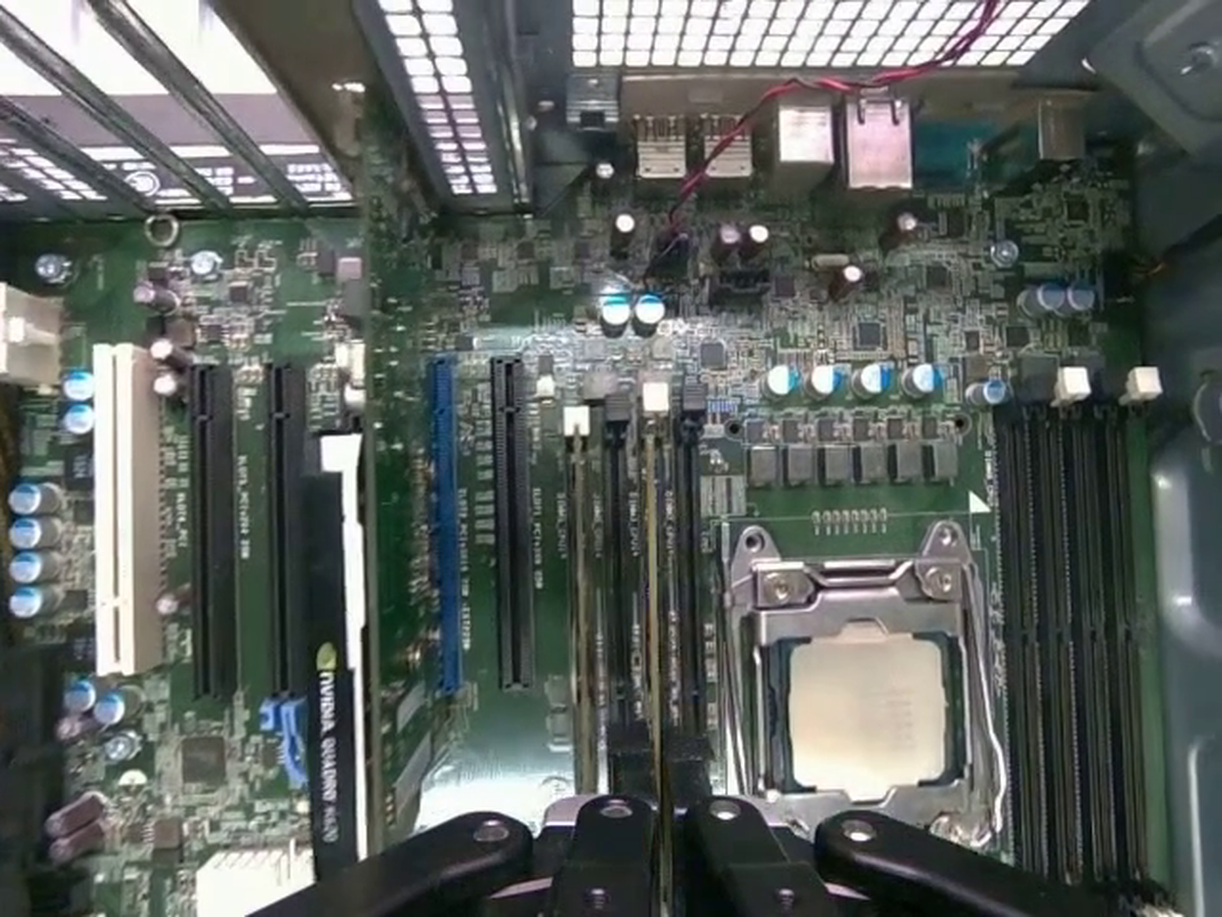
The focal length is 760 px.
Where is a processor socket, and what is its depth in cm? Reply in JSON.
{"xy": [862, 698], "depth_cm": 20.6}
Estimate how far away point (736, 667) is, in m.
0.210
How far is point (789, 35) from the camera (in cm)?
16.8
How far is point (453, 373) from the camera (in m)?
0.212
